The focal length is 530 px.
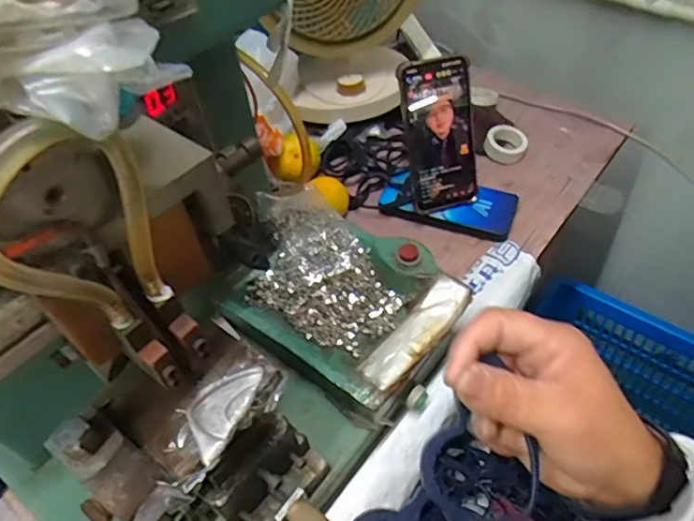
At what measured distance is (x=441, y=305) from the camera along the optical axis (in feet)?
1.572

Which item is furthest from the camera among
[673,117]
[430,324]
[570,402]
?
[673,117]

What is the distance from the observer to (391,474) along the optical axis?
0.459 meters

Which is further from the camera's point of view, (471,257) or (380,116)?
(380,116)

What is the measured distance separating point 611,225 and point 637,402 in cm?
37.5

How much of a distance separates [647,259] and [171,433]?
104.2 centimetres

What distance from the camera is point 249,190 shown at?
47.6 cm

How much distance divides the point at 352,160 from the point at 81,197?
1.702ft

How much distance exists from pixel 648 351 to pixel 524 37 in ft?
2.072

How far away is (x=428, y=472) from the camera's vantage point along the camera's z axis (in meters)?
0.232

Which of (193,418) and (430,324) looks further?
(430,324)

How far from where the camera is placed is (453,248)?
61.6cm

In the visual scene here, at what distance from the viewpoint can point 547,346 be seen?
24.8 centimetres

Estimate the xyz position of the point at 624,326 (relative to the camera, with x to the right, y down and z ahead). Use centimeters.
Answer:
(51.7, 12.3, 96.6)

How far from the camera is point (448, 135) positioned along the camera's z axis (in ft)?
1.939

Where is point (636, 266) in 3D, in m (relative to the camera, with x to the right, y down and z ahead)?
(0.608, 0.013, 1.088)

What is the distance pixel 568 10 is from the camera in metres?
0.910

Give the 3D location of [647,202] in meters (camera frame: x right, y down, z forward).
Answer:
(0.535, -0.102, 0.920)

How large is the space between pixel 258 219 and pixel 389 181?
22.1 centimetres

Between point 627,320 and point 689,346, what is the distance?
107 mm

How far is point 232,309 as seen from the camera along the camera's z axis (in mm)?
493

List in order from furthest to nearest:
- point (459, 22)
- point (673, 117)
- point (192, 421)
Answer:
1. point (459, 22)
2. point (673, 117)
3. point (192, 421)

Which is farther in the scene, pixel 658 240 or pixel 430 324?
pixel 658 240
